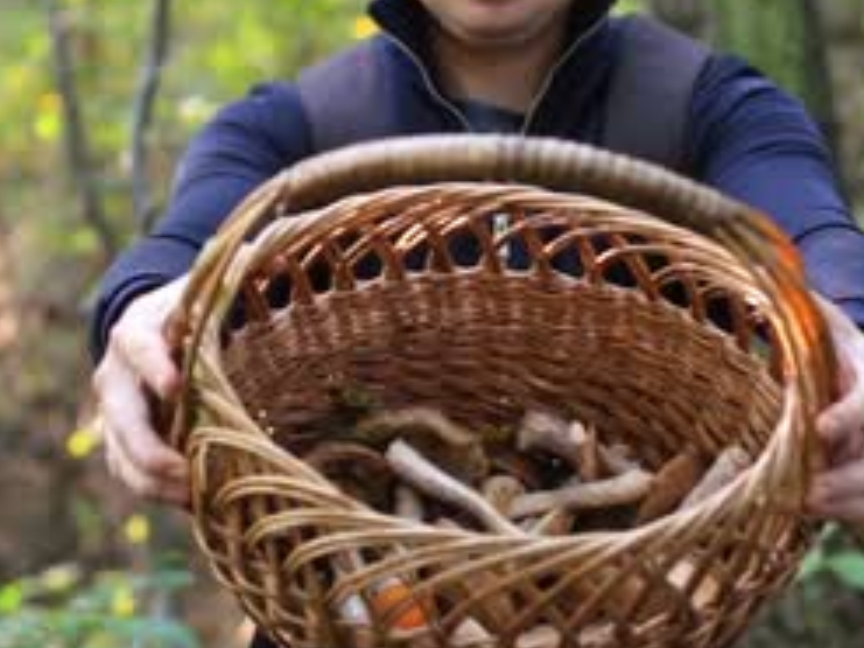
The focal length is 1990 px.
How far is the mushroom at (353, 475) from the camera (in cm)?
237.3
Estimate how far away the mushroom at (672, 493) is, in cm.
226.4
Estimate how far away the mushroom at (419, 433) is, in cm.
238.9
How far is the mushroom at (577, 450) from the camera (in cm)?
243.8
